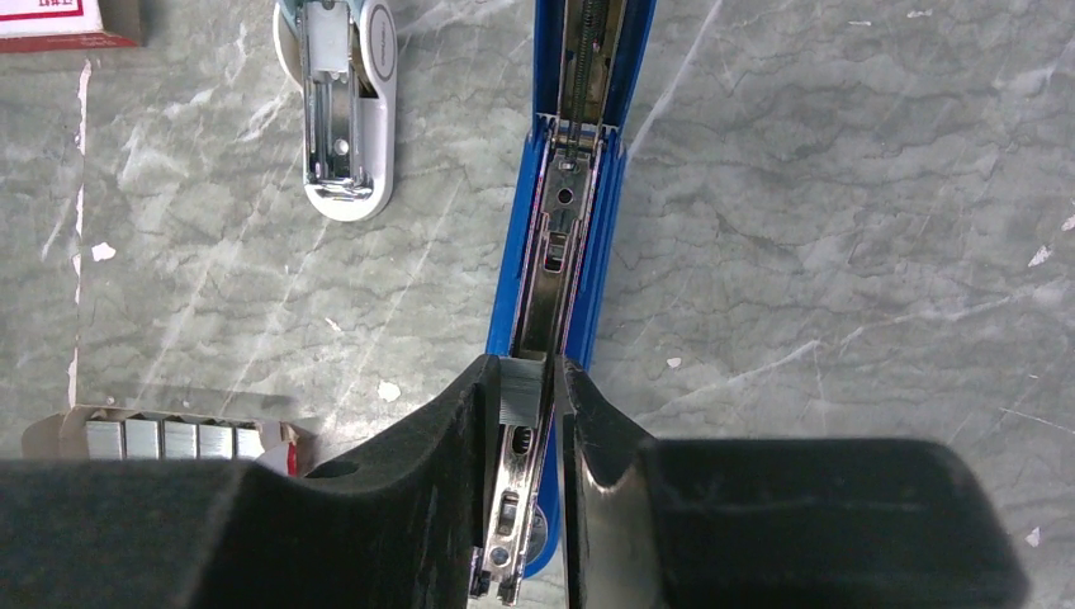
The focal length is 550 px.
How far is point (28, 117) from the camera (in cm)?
18.7
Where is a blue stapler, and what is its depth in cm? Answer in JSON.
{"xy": [591, 32], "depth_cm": 11.7}
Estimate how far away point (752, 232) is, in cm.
17.6
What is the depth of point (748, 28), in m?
0.168
